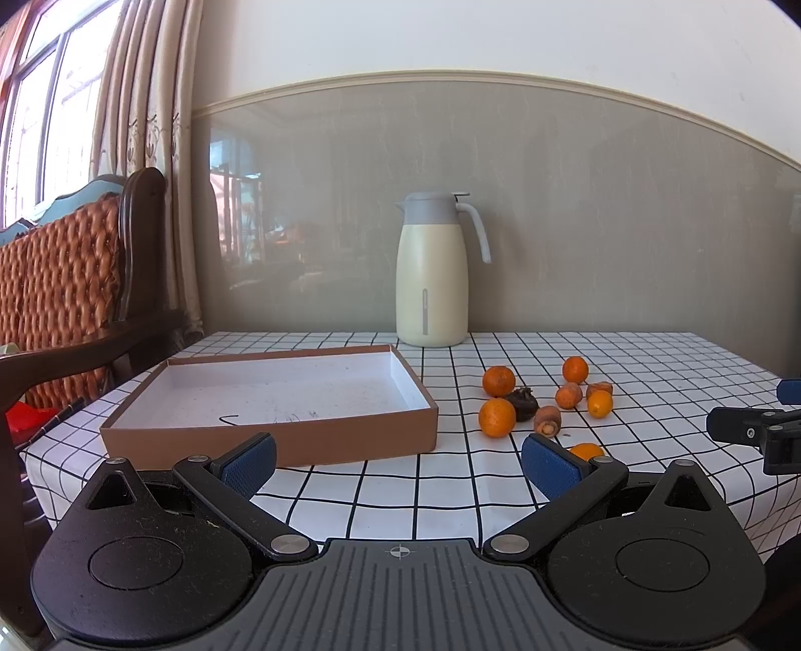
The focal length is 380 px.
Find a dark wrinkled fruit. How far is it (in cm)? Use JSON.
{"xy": [521, 398], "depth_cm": 39.7}
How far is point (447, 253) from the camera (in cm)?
62.9
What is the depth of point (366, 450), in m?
0.332
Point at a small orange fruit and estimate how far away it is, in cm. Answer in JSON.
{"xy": [496, 414], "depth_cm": 35.8}
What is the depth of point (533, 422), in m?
0.394
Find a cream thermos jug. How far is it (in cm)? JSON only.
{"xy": [432, 256], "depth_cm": 62.6}
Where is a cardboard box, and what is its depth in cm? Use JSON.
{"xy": [329, 405], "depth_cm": 44.0}
